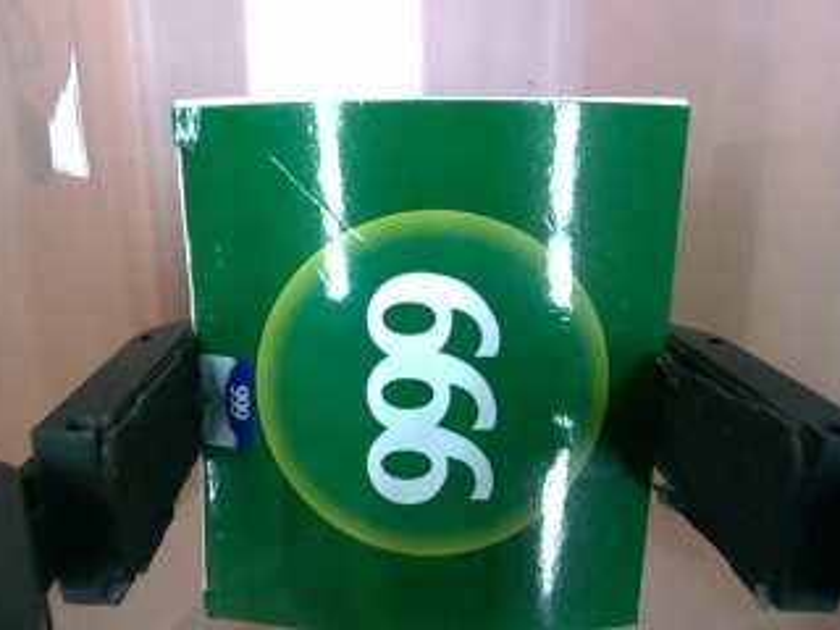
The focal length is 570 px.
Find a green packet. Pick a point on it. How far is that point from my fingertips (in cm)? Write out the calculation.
Where the fingertips would meet: at (414, 347), depth ≈ 11.2 cm
Green packet: at (434, 237), depth ≈ 7.3 cm
Ahead = object depth - fingertip depth = 7.3 - 11.2 = -3.9 cm
Right of the fingertips ≈ 0.0 cm
Down from the fingertips ≈ -1.6 cm
Straight-line distance = √(ahead² + right² + down²) = √((-3.9)² + 0.0² + (-1.6)²) = 4.2 cm
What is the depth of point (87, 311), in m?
0.201
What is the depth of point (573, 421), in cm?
7.8
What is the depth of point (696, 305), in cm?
21.2
